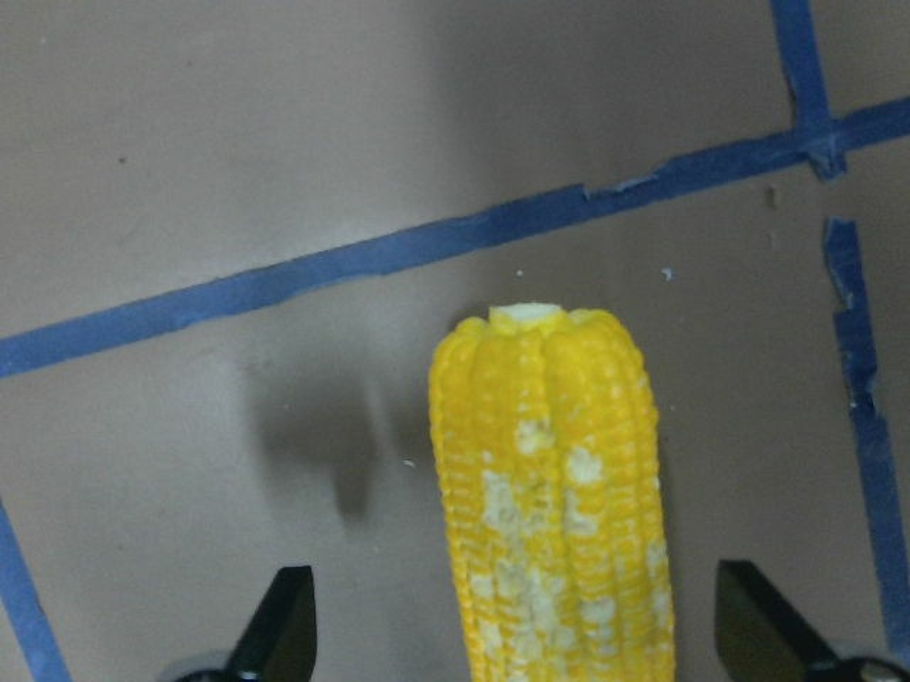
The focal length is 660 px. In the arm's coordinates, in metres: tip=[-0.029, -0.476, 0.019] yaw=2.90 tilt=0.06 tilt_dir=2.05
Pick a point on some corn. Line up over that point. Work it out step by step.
Corn: at (545, 415)
Going straight down, the gripper lands at: (510, 579)
Offset right in the picture ~ 0.004 m
Offset up in the picture ~ 0.047 m
Picture right, in the arm's axes = (cos(yaw), sin(yaw)) = (cos(2.90), sin(2.90)) = (-0.971, 0.239)
Picture up, in the arm's axes = (-sin(yaw), cos(yaw)) = (-0.239, -0.971)
Move = offset right * picture right + offset up * picture up = 0.004 * (-0.971, 0.239) + 0.047 * (-0.239, -0.971) = (-0.015, -0.045) m
Target = tip + move = (-0.029, -0.476) + (-0.015, -0.045) = (-0.044, -0.521) m
Distance to move = sqrt((-0.015)**2 + (-0.045)**2) = 0.047 m
Already lined up (within 0.02 m)? 0.047 >= 0.02, so no
